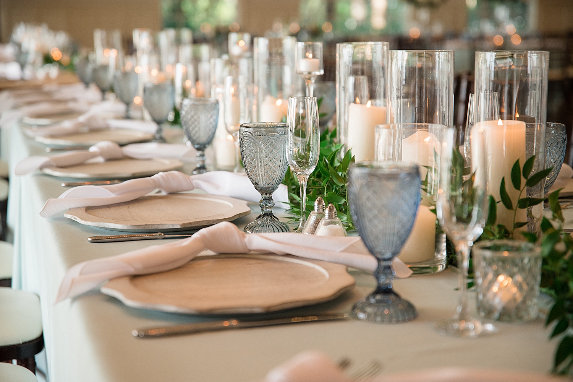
From the spot at pixel (487, 78), how far is the silver knife near (231, 325) in feet? Round it. Just the number.
2
What is the true 3D distance from the spot at pixel (521, 166) to the champagne flute near (463, 223) in feet? Round it. Just the number.
1
Looking at this photo, what's the depth of the tall glass cylinder vase near (513, 126) in feet? Round it. Just the number.
4
